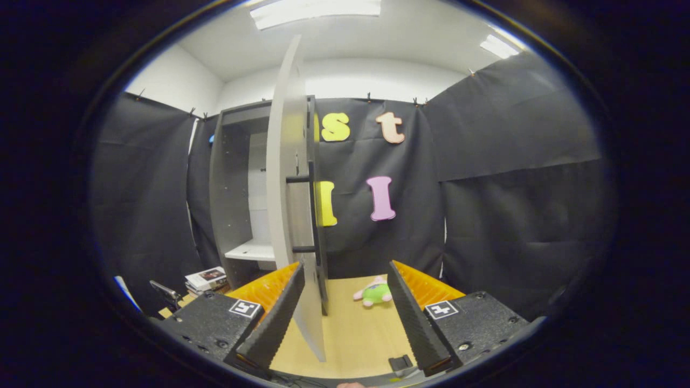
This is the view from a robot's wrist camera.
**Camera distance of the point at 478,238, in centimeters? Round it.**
72 cm

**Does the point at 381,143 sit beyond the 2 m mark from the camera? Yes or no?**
No

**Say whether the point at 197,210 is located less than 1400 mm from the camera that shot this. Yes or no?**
Yes

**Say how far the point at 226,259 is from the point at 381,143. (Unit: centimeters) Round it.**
109 cm

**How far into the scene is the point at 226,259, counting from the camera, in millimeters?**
475 mm

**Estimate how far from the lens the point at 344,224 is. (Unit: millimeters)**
1045 mm

